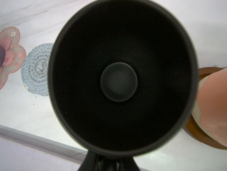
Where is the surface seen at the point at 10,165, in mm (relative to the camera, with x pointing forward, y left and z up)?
(167, 187, -135)

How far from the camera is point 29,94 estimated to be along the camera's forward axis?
0.19 meters

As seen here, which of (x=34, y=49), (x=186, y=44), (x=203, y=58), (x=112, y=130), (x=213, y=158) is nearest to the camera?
(x=186, y=44)

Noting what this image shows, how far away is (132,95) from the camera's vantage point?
0.457 ft

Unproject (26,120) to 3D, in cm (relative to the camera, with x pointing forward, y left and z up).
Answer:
(18.1, 17.3, -6.4)

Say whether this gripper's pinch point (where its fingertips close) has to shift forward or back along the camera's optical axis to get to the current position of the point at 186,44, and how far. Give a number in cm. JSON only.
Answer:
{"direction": "back", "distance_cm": 4.0}

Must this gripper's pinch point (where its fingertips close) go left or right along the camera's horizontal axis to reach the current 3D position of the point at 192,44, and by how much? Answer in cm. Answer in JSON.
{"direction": "right", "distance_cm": 4.9}

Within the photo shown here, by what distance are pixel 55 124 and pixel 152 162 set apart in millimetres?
174

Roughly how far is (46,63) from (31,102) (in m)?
0.08

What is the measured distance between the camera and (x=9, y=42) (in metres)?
0.22

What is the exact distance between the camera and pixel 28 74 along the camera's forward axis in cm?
19.4

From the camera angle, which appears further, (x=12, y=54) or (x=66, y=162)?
(x=12, y=54)

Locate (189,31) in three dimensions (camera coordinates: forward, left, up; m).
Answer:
(0.182, -0.140, 0.093)

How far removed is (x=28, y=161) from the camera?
0.17m

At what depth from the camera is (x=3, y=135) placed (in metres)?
0.17

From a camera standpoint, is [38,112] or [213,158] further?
[38,112]

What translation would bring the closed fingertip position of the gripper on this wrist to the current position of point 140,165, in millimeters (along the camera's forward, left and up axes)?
(57, -45, -67)

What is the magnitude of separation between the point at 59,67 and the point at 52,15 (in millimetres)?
240

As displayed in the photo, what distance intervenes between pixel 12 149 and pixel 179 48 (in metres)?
0.29

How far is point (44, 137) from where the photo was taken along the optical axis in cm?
17.3

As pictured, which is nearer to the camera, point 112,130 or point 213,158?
point 112,130

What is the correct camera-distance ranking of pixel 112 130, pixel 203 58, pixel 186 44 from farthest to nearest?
pixel 203 58 > pixel 112 130 > pixel 186 44

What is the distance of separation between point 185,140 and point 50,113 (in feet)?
0.77

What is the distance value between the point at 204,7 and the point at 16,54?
0.41 metres

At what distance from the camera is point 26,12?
0.23 meters

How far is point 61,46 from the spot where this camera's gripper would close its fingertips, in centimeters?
8.6

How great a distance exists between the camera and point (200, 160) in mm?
149
